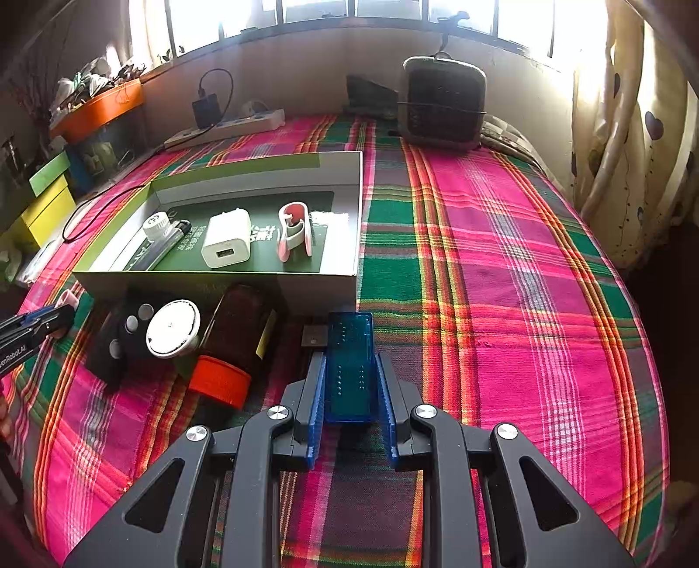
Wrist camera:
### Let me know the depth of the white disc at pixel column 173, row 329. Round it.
11 centimeters.

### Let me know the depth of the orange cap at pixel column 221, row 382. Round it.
10 centimeters.

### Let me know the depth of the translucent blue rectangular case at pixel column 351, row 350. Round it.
12 centimeters.

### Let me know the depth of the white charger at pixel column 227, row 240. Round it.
16 centimeters.

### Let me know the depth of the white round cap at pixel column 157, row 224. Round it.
19 centimeters.

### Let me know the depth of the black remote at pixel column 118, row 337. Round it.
12 centimeters.

